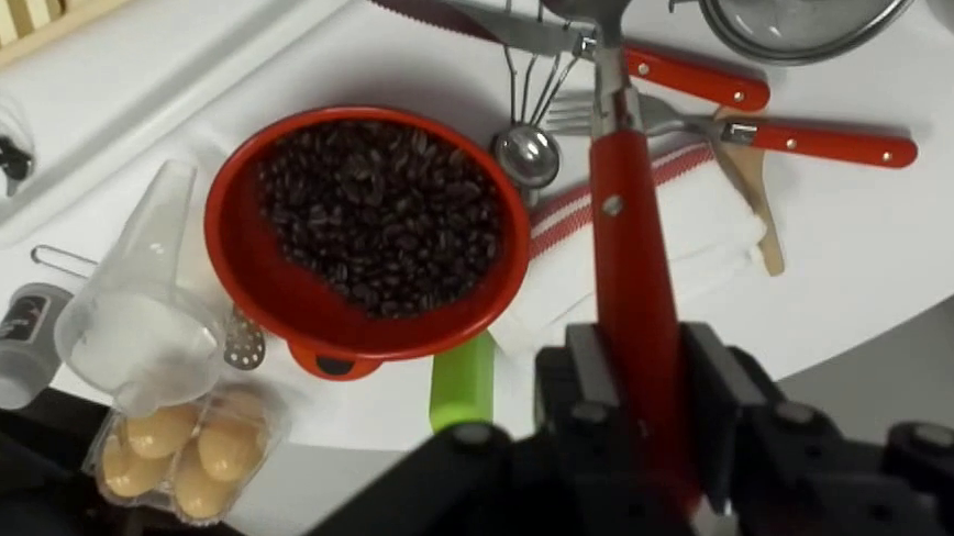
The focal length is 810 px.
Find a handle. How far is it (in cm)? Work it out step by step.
Position in the image: (636, 311)
Opposite edges: (601, 330), (676, 318)
Apparent span = sqrt((676 - 601)^2 + (330 - 318)^2) = 76 px
Actual span ≈ 1.5 cm
Depth = focal length * actual span / apparent span = 810 * 1.5 / 76 = 16.0 cm
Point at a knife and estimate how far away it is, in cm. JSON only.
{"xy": [436, 9], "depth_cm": 37.8}
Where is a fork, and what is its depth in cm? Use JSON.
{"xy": [846, 146], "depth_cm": 41.5}
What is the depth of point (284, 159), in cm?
40.6
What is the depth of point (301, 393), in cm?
55.9
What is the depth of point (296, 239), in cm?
44.5
